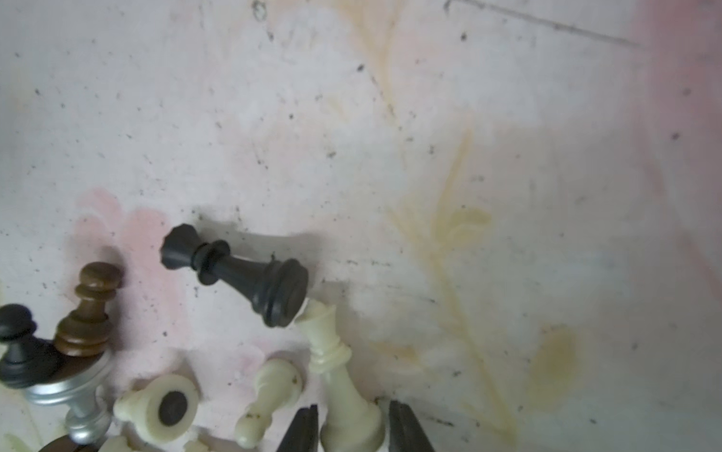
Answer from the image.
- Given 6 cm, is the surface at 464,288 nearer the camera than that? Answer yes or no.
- no
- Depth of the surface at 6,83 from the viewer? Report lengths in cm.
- 10.5 cm
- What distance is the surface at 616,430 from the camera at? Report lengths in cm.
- 8.5 cm
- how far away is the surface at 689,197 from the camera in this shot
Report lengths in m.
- 0.073 m
